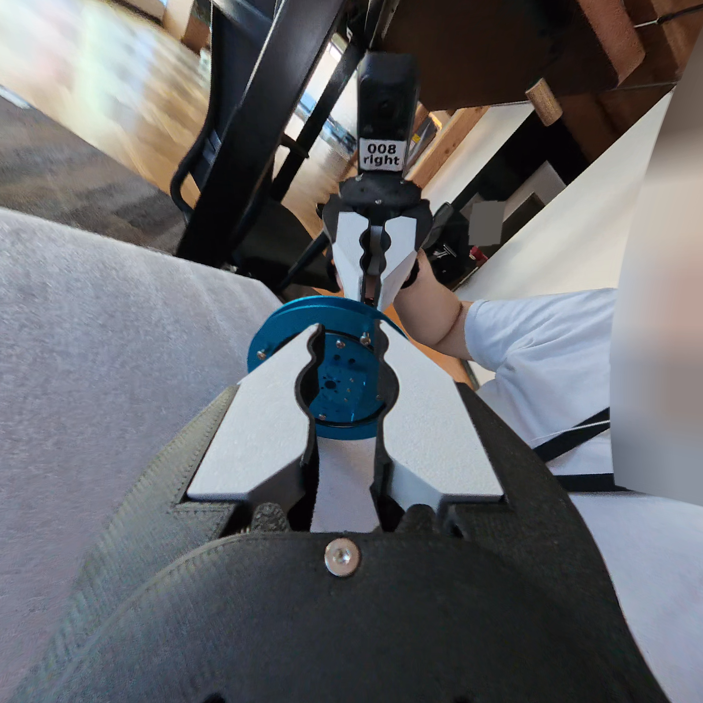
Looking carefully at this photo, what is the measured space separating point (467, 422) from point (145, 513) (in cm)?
7.8

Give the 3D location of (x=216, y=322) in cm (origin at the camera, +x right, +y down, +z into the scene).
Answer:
(-12.1, -2.6, 26.4)

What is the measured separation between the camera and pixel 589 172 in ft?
10.36

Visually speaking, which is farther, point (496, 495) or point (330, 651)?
point (496, 495)

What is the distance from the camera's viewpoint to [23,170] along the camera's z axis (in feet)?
3.79

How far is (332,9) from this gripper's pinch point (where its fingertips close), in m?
0.51

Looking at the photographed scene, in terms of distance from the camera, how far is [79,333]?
0.590ft

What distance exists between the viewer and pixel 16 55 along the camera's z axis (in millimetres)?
1660

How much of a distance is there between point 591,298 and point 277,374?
1.348 ft

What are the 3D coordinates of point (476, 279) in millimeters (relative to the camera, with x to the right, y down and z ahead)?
(1640, -947, 3881)

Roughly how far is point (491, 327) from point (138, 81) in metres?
3.87

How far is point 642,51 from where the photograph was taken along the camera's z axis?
0.37 meters

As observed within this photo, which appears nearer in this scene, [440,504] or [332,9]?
[440,504]

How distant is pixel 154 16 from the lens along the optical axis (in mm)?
4714

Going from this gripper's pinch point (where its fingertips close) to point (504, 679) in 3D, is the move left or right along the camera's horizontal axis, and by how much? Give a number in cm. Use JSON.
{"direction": "right", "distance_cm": 2.0}

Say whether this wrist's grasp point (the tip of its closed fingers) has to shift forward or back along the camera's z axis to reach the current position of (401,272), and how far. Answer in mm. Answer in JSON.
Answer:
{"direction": "forward", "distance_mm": 58}

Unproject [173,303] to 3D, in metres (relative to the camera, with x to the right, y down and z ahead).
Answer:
(-0.149, -0.040, 0.247)

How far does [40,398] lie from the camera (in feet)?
0.48

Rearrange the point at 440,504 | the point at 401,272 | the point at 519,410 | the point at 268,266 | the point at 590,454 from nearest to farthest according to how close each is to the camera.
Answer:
the point at 440,504 → the point at 401,272 → the point at 590,454 → the point at 519,410 → the point at 268,266

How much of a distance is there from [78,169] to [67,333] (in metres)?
1.81

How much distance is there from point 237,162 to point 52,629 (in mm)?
580

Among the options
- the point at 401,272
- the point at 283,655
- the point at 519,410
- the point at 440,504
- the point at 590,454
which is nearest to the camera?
the point at 283,655

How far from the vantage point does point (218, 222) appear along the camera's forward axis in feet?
1.83

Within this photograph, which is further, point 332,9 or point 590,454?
point 332,9

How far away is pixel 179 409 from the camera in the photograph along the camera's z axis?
18.9cm

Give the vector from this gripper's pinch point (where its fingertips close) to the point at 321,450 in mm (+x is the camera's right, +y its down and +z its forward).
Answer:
(-24, 96, 90)

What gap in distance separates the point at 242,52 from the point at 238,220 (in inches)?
21.70
